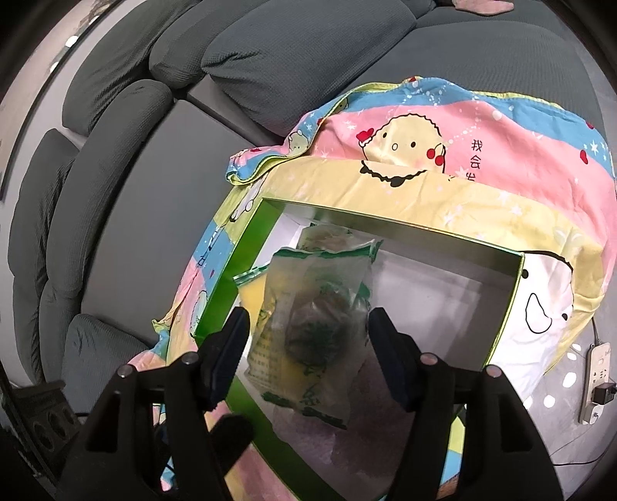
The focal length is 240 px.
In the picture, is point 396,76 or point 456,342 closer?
point 456,342

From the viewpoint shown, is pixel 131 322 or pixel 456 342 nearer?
pixel 456 342

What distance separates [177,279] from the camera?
2.019 feet

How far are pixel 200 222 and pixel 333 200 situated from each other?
44.5cm

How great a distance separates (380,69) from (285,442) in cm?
68.4

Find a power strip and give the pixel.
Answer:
(595,382)

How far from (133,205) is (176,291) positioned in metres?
0.286

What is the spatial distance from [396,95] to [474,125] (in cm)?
16.2

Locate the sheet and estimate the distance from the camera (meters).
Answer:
(482,170), 0.191 meters

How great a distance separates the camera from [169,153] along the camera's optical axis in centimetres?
51.6

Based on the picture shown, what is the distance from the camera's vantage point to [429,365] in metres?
0.069

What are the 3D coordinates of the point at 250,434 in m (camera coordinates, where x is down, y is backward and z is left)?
(0.085, -0.082, 0.028)

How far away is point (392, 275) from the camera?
0.672 ft

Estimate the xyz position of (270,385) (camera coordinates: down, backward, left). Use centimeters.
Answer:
(7.5, -11.4, 2.2)

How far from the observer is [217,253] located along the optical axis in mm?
496

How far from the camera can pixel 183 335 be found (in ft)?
1.556

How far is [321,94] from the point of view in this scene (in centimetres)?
45.4

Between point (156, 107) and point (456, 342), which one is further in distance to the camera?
point (156, 107)

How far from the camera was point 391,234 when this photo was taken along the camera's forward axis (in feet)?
0.555

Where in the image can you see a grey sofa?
[270, 46]
